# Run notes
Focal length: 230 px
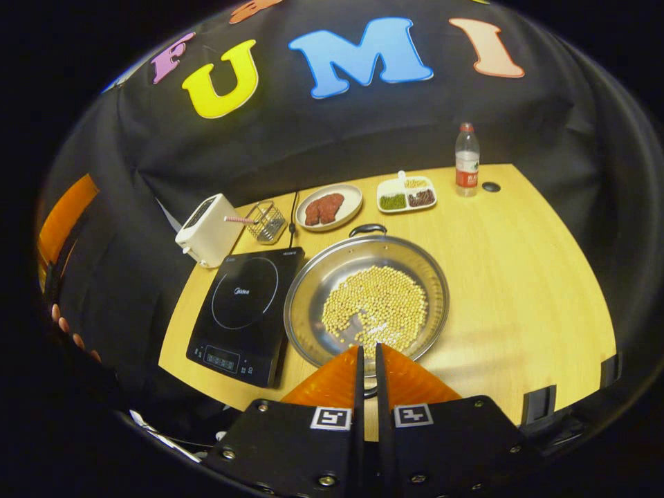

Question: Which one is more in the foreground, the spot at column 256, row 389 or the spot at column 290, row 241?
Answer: the spot at column 256, row 389

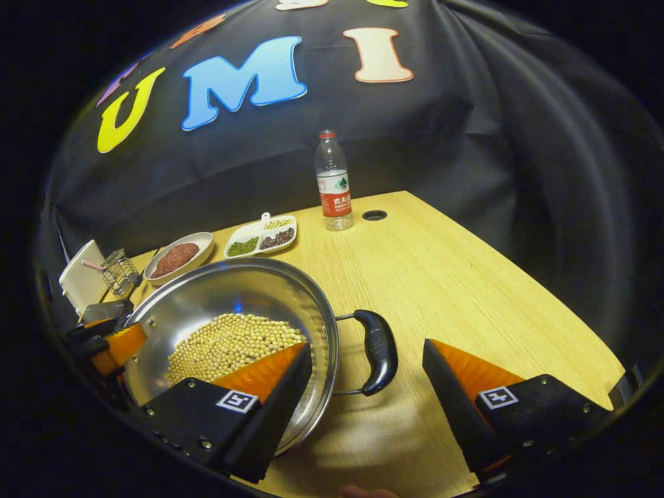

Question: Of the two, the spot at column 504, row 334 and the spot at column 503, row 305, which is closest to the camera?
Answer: the spot at column 504, row 334

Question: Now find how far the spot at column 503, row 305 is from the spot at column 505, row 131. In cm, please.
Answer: 56.7 cm

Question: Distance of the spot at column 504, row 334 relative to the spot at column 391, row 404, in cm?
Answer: 14.0 cm

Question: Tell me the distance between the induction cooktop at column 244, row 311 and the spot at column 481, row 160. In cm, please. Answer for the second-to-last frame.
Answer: 81.3 cm

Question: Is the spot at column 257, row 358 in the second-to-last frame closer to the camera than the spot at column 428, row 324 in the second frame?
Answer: no

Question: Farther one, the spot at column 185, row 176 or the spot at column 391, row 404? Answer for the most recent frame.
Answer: the spot at column 185, row 176

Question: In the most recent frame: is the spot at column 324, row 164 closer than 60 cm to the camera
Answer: yes

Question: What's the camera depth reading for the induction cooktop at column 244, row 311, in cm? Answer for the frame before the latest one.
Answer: 40.9 cm

